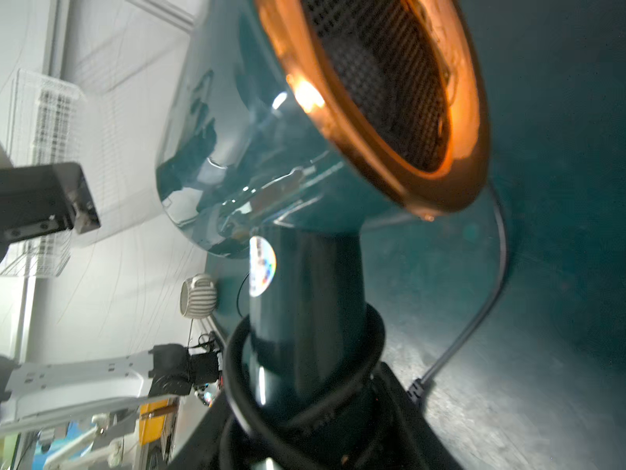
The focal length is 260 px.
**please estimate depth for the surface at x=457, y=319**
It's roughly 230 mm from the lens.

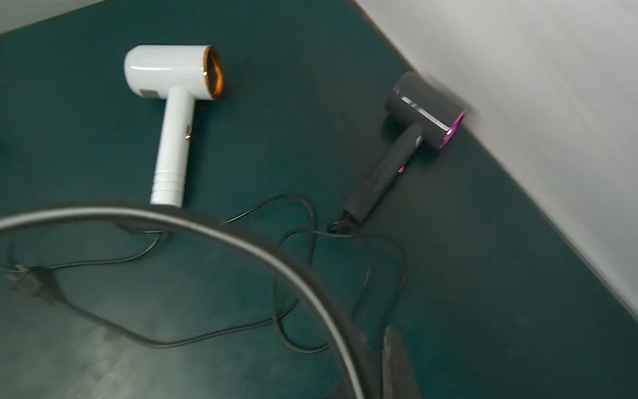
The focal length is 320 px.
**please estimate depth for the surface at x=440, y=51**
It's roughly 511 mm from the lens.

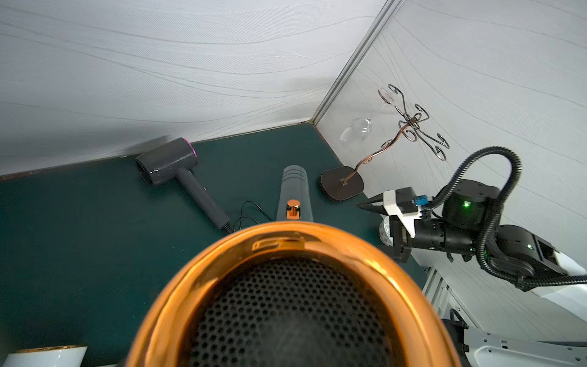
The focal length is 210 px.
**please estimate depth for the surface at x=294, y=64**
It's roughly 611 mm from the lens.

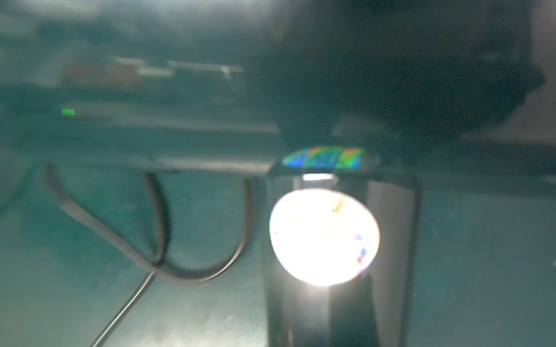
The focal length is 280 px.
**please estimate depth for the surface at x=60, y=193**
It's roughly 258 mm from the lens.

